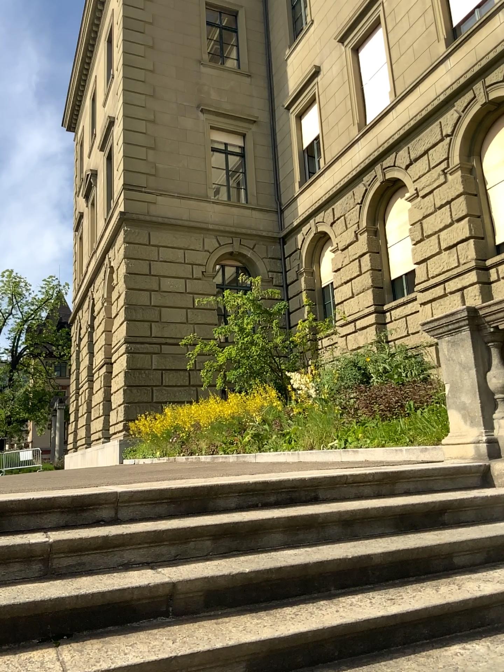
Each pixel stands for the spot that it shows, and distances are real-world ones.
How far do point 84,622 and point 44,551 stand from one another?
16.1 inches

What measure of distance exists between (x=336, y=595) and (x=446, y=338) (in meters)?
2.46

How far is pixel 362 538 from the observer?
104 inches

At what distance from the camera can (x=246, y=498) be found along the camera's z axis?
9.48 ft

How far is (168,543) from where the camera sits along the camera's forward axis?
2414 mm

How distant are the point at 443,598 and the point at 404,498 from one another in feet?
2.89

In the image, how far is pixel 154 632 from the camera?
1.85 meters

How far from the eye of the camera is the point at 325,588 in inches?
89.7

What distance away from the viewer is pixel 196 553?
233 centimetres

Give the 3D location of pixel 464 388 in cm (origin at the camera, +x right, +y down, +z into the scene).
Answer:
(155, 43, 405)

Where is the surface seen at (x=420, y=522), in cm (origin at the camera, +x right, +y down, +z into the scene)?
(88, 100, 290)

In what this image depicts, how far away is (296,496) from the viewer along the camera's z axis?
2990 mm

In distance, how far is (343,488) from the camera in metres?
3.15

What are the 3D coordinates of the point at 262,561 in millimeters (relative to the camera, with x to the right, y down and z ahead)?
(47, 944, 2268)

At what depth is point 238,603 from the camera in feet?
6.97
